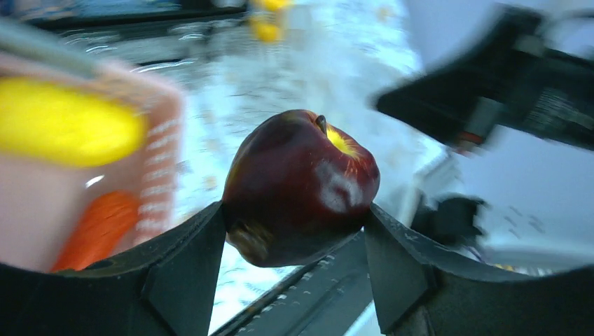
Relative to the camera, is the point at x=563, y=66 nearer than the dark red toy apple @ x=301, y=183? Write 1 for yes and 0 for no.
0

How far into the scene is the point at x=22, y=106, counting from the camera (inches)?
The depth is 8.2 inches.

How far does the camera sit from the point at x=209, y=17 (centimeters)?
It's about 32.8 centimeters away.

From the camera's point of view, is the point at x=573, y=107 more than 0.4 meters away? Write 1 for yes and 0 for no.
0

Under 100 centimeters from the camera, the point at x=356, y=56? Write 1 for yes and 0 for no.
1

